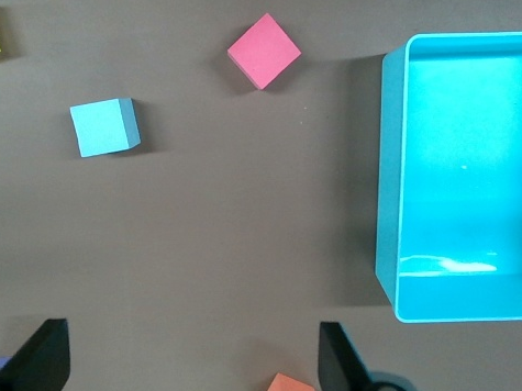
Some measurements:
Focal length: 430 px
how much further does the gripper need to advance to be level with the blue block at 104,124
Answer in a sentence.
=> The along-axis distance from the fingertips to the blue block at 104,124 works out to 0.328 m.
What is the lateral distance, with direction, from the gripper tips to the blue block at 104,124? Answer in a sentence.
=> The lateral shift required before the jaws line up with the blue block at 104,124 is 0.122 m left.
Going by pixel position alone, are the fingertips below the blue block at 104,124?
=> Yes.
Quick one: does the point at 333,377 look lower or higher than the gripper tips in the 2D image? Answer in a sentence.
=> In the 2D image, the point at 333,377 appears lower than the gripper tips.
